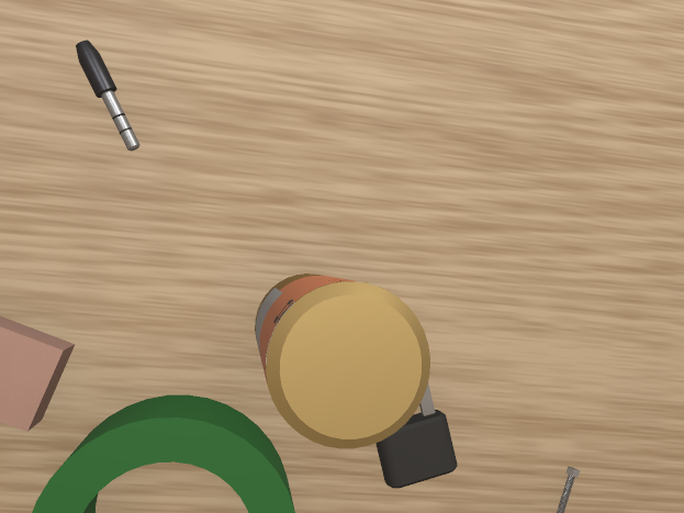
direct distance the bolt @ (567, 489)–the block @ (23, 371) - 28.0 cm.
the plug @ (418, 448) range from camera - 32.8 cm.
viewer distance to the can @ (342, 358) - 20.4 cm.
